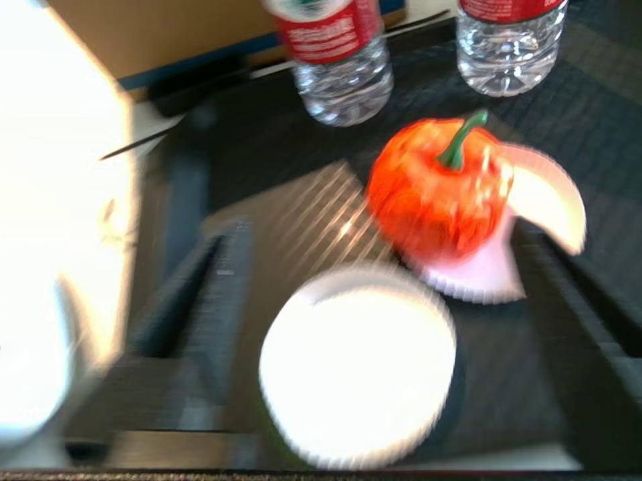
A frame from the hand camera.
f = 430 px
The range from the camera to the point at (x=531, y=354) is 22 cm.
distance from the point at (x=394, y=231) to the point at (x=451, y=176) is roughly 4 cm
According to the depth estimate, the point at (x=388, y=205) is 23 cm from the camera.
